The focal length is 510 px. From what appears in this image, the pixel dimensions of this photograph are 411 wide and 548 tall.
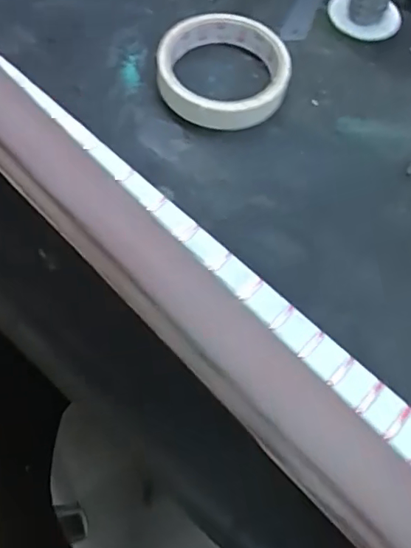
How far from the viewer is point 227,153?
1.108 feet

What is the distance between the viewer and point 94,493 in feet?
2.999

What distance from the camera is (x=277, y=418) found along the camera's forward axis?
19.4 centimetres

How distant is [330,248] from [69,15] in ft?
0.866

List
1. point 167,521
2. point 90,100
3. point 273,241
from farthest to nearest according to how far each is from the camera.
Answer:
point 167,521 → point 90,100 → point 273,241

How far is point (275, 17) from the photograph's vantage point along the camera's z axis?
0.406 metres

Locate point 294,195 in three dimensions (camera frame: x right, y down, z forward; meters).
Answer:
(0.055, -0.050, 0.327)

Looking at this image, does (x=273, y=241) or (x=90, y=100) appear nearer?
(x=273, y=241)

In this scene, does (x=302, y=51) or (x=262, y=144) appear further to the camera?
(x=302, y=51)

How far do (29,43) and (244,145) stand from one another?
0.584 feet

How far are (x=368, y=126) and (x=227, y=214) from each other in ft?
0.419

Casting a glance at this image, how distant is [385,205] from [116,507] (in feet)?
2.501

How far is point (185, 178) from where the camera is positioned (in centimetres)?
32.6

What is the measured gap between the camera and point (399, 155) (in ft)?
1.148

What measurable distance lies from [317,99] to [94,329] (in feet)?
0.728

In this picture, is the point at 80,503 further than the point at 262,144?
Yes

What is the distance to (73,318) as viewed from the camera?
318 millimetres

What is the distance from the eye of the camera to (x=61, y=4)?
0.384 m

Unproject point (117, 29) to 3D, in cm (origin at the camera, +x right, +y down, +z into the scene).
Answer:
(-6.7, -18.5, 37.8)

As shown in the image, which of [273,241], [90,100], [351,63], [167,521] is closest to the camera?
[273,241]

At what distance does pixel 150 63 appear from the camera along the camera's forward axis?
0.365m

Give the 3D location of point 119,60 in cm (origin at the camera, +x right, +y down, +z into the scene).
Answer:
(-6.3, -15.6, 36.5)

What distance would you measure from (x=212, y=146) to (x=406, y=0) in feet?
0.718
